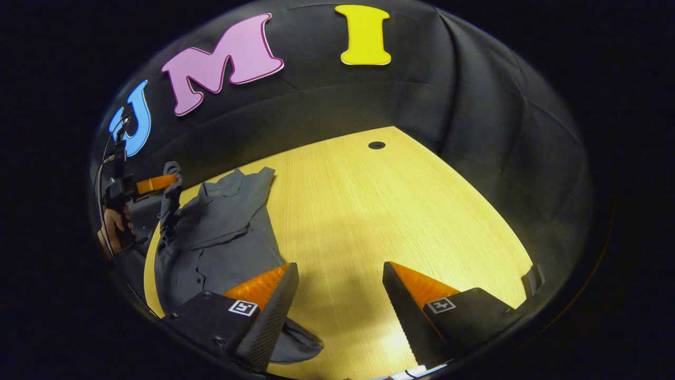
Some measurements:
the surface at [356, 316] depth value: 18 centimeters
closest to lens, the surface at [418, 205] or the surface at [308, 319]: The surface at [308, 319]
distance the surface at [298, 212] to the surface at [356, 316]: 26 centimeters
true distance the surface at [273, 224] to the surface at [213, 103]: 44 centimeters
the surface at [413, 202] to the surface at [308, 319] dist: 30 centimeters
